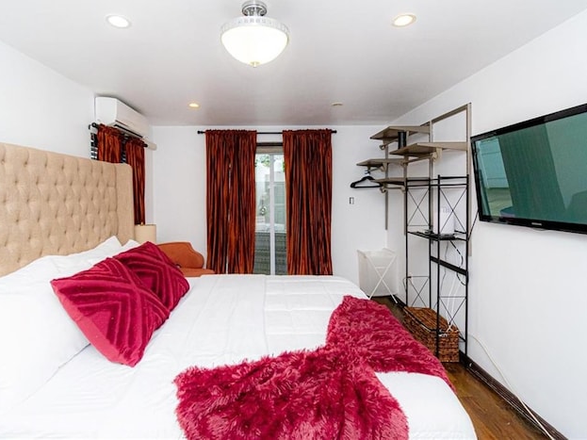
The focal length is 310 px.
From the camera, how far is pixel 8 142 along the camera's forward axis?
1.87 meters

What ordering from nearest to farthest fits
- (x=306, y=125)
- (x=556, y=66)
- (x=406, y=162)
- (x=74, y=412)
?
(x=74, y=412) → (x=556, y=66) → (x=406, y=162) → (x=306, y=125)

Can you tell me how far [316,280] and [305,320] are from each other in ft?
2.80

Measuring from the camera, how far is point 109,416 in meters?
1.04

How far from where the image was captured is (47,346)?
1.26m

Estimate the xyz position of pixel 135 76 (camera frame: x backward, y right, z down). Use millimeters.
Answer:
(-2414, -1252, -1134)

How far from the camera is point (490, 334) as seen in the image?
2313 mm

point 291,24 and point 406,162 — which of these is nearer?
point 291,24

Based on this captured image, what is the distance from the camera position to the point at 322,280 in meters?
2.61

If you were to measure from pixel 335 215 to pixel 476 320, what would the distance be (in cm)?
216

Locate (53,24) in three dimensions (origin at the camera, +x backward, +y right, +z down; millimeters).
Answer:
(-1659, -1308, -1067)

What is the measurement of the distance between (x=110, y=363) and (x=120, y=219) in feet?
5.78

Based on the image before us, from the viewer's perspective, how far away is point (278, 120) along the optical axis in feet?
12.5

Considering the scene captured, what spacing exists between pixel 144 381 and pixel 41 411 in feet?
1.07

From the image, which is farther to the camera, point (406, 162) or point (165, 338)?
point (406, 162)

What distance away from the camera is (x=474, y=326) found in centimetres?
250

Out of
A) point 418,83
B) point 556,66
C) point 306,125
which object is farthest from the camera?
point 306,125

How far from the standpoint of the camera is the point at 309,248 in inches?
160

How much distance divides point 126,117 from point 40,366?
2.45m

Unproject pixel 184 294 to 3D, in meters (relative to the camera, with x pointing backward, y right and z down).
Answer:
(-2.22, -0.79, 0.54)

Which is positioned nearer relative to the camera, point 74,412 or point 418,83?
point 74,412

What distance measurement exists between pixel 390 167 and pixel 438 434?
3.48 metres

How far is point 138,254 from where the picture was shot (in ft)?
6.63
